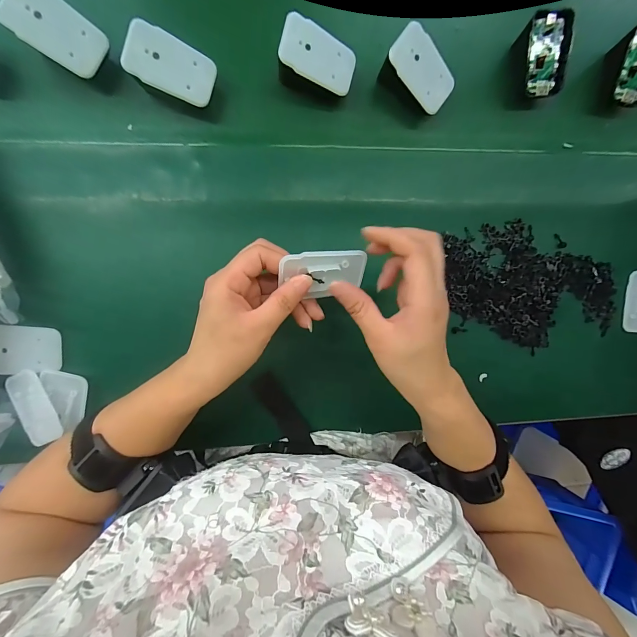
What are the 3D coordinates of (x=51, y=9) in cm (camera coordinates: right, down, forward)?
(-21.0, -24.3, 25.5)

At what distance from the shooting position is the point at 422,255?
0.753ft

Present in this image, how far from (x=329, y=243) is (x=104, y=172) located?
0.709 ft

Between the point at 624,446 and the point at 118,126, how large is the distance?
2.759 feet

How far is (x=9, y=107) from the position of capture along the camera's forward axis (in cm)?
28.8

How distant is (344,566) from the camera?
18.3 centimetres

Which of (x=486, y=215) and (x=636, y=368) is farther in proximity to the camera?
(x=636, y=368)

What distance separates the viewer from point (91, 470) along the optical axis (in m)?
0.237

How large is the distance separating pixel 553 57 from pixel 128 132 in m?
0.413

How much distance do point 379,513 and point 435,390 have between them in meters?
0.094

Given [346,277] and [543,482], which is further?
[543,482]

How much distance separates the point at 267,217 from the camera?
0.313 meters

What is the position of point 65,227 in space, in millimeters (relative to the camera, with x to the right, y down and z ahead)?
(-231, -83, 296)

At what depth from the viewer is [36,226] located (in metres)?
0.291

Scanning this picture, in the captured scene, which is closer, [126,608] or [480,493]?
[126,608]

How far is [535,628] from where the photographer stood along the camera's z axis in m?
0.177

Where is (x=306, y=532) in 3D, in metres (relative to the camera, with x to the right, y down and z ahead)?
(-0.007, 0.118, 0.179)

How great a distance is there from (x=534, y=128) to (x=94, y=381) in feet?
1.714

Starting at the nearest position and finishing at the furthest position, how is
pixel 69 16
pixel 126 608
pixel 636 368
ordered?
pixel 126 608, pixel 69 16, pixel 636 368

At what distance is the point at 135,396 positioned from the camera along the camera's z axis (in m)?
0.246

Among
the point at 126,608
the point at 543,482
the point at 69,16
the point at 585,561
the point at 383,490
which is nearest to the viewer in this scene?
the point at 126,608

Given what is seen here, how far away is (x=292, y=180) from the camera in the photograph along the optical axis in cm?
31.4

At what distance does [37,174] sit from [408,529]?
403 mm
